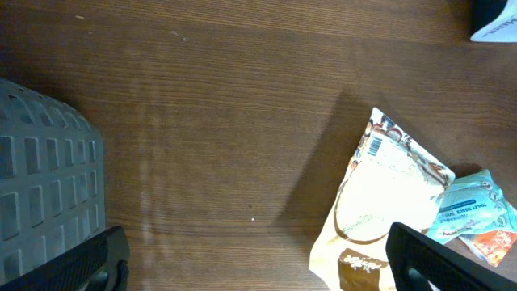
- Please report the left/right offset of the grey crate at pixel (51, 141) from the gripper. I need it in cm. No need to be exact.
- left: 17 cm
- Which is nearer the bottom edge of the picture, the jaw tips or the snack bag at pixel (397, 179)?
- the jaw tips
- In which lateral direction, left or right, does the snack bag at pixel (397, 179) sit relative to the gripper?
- right
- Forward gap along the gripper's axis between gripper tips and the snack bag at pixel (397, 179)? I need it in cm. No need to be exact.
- about 20 cm
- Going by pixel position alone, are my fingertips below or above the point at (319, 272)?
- above
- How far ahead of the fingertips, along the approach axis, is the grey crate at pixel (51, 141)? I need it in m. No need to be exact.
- about 0.12 m
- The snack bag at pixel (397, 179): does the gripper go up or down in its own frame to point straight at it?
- down
